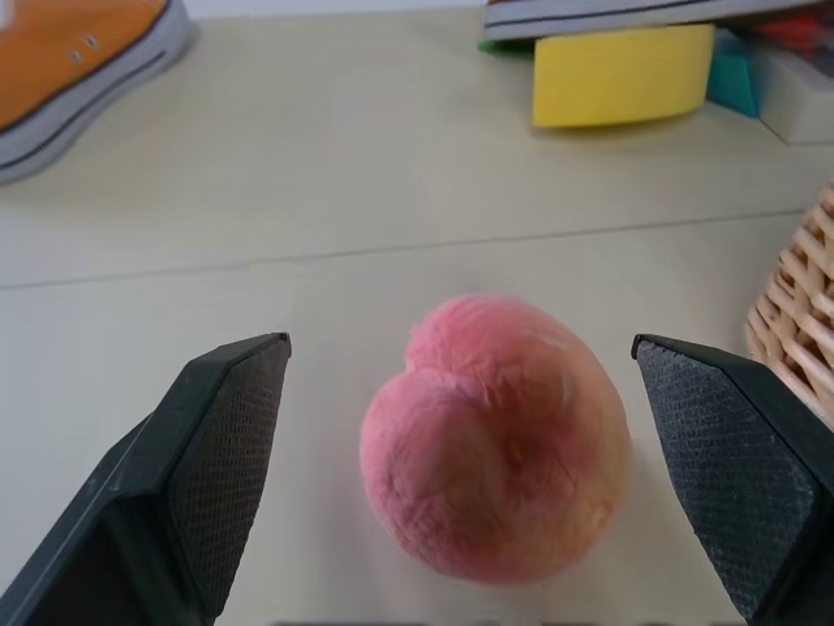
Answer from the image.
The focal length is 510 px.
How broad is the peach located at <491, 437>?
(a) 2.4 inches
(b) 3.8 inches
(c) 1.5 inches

a

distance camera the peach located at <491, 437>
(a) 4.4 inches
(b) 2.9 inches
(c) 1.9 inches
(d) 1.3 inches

a

